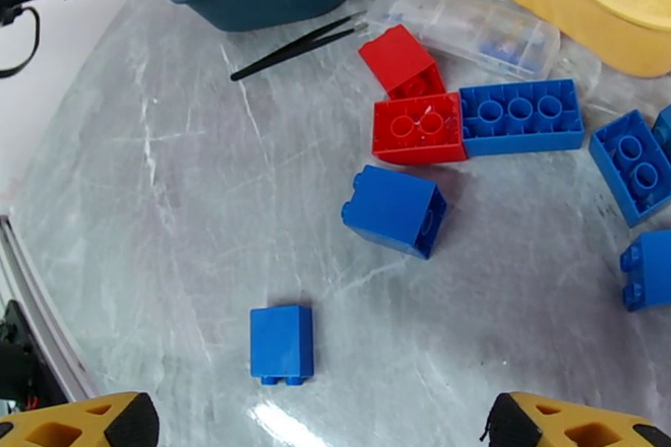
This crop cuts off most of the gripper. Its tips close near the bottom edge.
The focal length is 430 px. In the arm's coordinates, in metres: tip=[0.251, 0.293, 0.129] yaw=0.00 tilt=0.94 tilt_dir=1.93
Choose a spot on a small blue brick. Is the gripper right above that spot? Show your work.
Small blue brick: at (668, 262)
Spot straight below the gripper: (431, 392)
Offset right in the picture ≈ 0.118 m
Offset up in the picture ≈ 0.040 m
Picture right, in the arm's axes = (cos(yaw), sin(yaw)) = (cos(0.00), sin(0.00)) = (1.000, 0.000)
Picture up, in the arm's axes = (-sin(yaw), cos(yaw)) = (0.000, 1.000)
Move = offset right · picture right + offset up · picture up = 0.118 · (1.000, 0.000) + 0.040 · (0.000, 1.000) = (0.118, 0.040) m
New position = tip + move = (0.251, 0.293) + (0.118, 0.040) = (0.369, 0.333) m
Length of the move = √(0.118² + 0.040²) = 0.125 m
Lined up (within 0.02 m)? 0.125 ≥ 0.02, so no
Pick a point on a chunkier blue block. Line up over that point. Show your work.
Chunkier blue block: at (636, 171)
Spot straight below the gripper: (431, 392)
Offset right in the picture ≈ 0.116 m
Offset up in the picture ≈ 0.086 m
Picture right, in the arm's axes = (cos(yaw), sin(yaw)) = (cos(0.00), sin(0.00)) = (1.000, 0.000)
Picture up, in the arm's axes = (-sin(yaw), cos(yaw)) = (0.000, 1.000)
Move = offset right · picture right + offset up · picture up = 0.116 · (1.000, 0.000) + 0.086 · (0.000, 1.000) = (0.116, 0.086) m
New position = tip + move = (0.251, 0.293) + (0.116, 0.086) = (0.367, 0.379) m
Length of the move = √(0.116² + 0.086²) = 0.144 m
Lined up already (within 0.02 m)? 0.144 ≥ 0.02, so no
